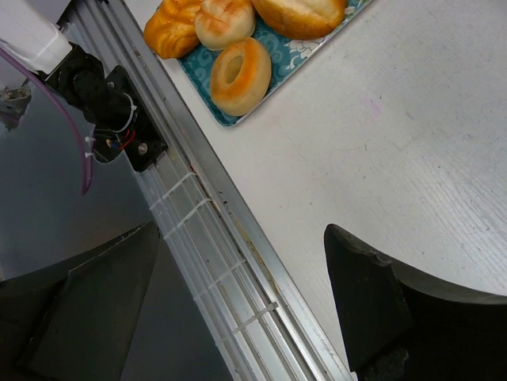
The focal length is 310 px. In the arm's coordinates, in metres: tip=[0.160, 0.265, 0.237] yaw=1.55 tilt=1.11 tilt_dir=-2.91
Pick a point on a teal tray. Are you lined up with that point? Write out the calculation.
Teal tray: at (289, 53)
Where the gripper would land if lowered vertically: (339, 240)
Offset right in the image ≈ -0.051 m
Offset up in the image ≈ 0.234 m
Image right, in the arm's axes = (cos(yaw), sin(yaw)) = (cos(1.55), sin(1.55)) = (0.021, 1.000)
Image up, in the arm's axes = (-sin(yaw), cos(yaw)) = (-1.000, 0.021)
Move = offset right × image right + offset up × image up = -0.051 × (0.021, 1.000) + 0.234 × (-1.000, 0.021) = (-0.235, -0.046) m
Goal = tip + move = (0.160, 0.265) + (-0.235, -0.046) = (-0.075, 0.219) m
Length of the move = √((-0.235)² + (-0.046)²) = 0.239 m
Lined up (within 0.02 m)? 0.239 ≥ 0.02, so no
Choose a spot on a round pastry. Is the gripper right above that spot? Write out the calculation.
Round pastry: at (242, 67)
Where the gripper would land if lowered vertically: (339, 240)
Offset right in the image ≈ -0.096 m
Offset up in the image ≈ 0.203 m
Image right, in the arm's axes = (cos(yaw), sin(yaw)) = (cos(1.55), sin(1.55)) = (0.021, 1.000)
Image up, in the arm's axes = (-sin(yaw), cos(yaw)) = (-1.000, 0.021)
Move = offset right × image right + offset up × image up = -0.096 × (0.021, 1.000) + 0.203 × (-1.000, 0.021) = (-0.205, -0.092) m
Goal = tip + move = (0.160, 0.265) + (-0.205, -0.092) = (-0.045, 0.173) m
Length of the move = √((-0.205)² + (-0.092)²) = 0.225 m
Lined up (within 0.02 m)? 0.225 ≥ 0.02, so no
